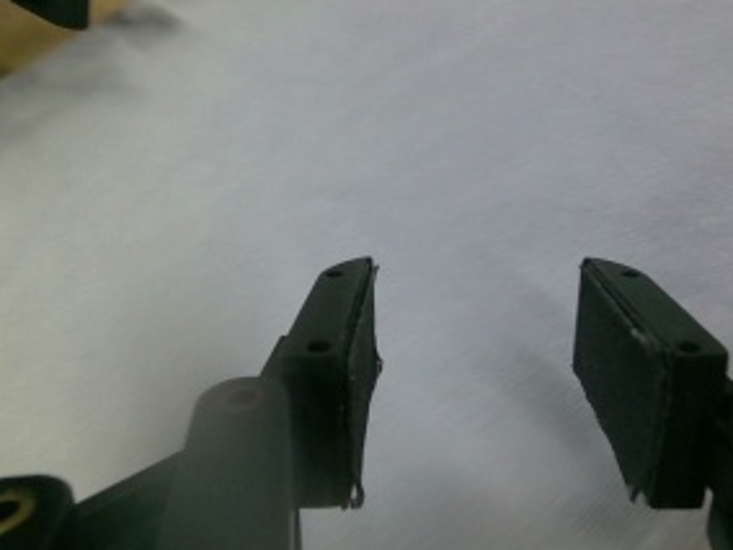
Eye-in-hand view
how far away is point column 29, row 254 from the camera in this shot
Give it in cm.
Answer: ~25.7 cm
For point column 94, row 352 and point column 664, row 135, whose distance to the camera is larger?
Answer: Point column 94, row 352
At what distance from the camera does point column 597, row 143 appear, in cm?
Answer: ~18.2 cm
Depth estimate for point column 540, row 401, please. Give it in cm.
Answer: ~14.5 cm
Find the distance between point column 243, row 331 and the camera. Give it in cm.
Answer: ~19.3 cm
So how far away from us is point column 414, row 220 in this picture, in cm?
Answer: ~19.2 cm
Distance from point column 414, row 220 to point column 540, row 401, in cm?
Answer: ~7.6 cm
